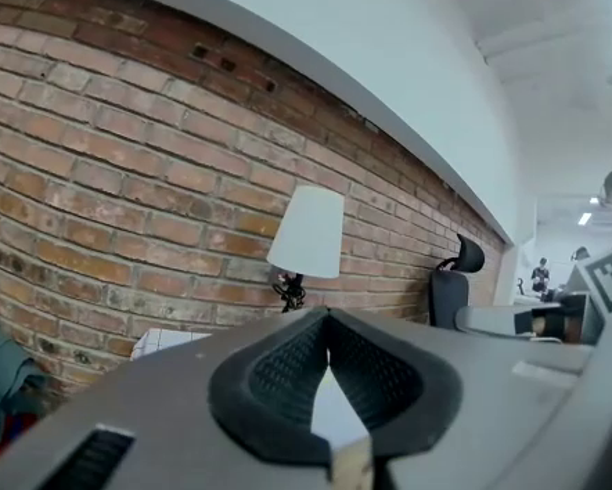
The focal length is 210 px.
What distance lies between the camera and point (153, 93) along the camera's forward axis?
1.064 ft

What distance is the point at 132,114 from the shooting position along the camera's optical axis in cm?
31.7

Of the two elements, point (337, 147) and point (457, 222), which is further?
point (457, 222)

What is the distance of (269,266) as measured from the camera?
0.54 meters

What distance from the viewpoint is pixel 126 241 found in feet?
1.21

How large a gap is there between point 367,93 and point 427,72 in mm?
407

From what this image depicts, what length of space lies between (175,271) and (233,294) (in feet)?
0.47

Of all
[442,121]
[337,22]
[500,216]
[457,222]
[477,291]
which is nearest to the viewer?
[337,22]

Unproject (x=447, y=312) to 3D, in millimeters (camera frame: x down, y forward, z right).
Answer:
(326, 831, 629)

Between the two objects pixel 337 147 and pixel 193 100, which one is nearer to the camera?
pixel 193 100

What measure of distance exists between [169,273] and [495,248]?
2572 millimetres

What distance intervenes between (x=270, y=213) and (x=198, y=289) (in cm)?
24.8

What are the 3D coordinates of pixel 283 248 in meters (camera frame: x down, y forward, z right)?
(0.007, 0.409, -0.044)

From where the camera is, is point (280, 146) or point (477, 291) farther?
point (477, 291)

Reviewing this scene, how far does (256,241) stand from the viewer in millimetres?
511

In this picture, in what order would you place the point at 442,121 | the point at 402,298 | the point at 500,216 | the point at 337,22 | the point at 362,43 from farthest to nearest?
the point at 500,216
the point at 402,298
the point at 442,121
the point at 362,43
the point at 337,22

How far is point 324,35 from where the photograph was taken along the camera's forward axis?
33.9cm

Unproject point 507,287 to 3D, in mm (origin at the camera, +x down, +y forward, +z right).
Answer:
(613, 1896, 2355)

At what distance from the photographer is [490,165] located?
1006 mm

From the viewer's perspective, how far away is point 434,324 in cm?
77.1

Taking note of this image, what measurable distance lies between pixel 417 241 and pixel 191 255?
2.833ft

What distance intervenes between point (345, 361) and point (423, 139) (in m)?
0.72

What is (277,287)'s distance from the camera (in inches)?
21.49
